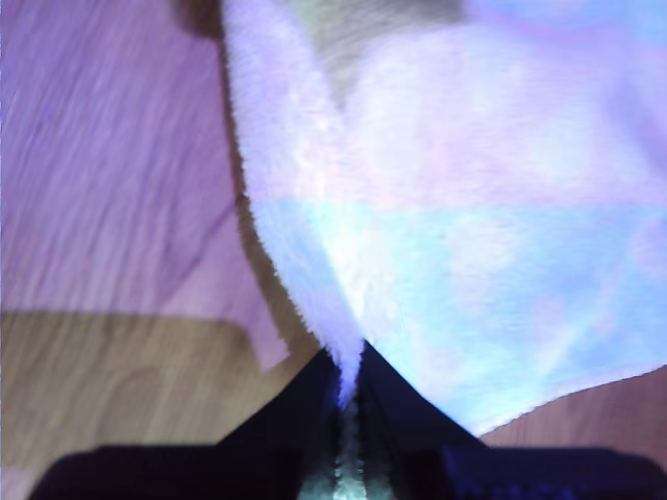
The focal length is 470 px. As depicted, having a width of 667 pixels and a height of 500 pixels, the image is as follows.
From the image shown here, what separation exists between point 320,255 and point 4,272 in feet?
0.256

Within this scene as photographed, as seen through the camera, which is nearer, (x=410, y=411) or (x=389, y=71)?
(x=410, y=411)

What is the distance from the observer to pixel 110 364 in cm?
12.1

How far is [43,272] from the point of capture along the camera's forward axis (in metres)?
0.113

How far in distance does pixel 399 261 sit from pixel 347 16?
7.8 centimetres

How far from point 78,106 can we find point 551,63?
0.155 metres

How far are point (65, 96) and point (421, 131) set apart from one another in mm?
103

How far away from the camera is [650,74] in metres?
0.213

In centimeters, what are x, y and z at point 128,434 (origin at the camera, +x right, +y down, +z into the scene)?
(-5.6, 4.8, 12.4)

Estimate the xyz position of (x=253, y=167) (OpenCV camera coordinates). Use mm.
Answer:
(-25, -24, 133)

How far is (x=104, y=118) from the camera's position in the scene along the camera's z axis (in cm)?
11.7

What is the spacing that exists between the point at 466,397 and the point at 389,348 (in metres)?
0.038

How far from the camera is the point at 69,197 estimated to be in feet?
0.376

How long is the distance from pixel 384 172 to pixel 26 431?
0.394 feet

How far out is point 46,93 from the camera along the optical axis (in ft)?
0.363

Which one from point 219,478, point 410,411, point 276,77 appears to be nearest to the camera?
point 219,478

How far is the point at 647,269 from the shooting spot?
8.62 inches

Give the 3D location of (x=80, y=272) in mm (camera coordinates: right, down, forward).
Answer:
(-64, 5, 117)

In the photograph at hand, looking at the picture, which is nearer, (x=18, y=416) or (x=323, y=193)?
(x=18, y=416)

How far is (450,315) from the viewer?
0.167 metres

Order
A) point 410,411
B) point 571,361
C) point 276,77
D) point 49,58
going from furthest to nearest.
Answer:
1. point 571,361
2. point 276,77
3. point 49,58
4. point 410,411

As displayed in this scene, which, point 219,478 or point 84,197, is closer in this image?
point 219,478

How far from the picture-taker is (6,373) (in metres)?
0.111
